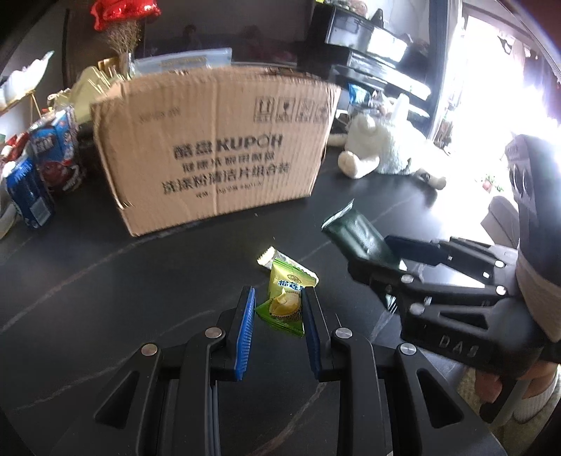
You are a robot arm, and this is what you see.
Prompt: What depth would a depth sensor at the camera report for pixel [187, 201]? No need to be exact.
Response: Estimated at 20 centimeters.

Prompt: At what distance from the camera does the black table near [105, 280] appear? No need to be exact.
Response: That's 17 centimeters.

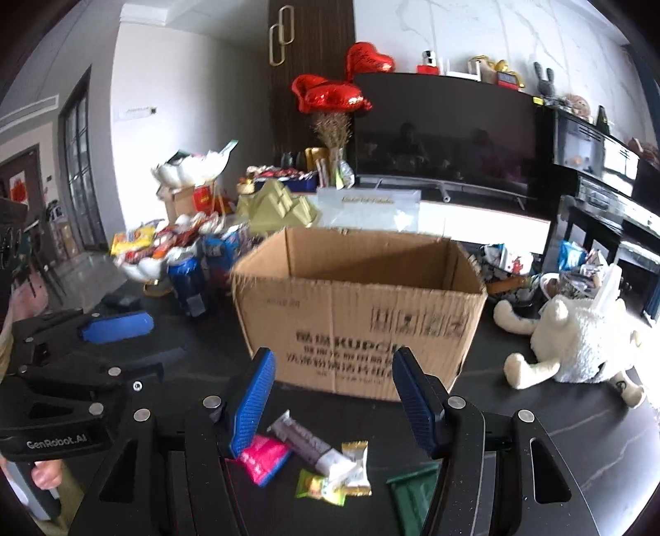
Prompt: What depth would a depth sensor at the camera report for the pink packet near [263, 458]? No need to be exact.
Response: Estimated at 19 centimeters.

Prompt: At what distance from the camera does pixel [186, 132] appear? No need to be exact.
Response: That's 192 centimeters.

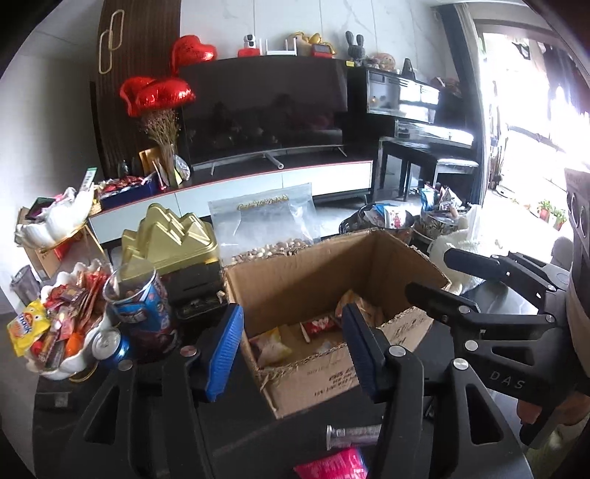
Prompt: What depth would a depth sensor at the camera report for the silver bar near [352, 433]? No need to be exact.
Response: Estimated at 20 centimeters.

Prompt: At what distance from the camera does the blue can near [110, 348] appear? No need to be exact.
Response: That's 20 centimeters.

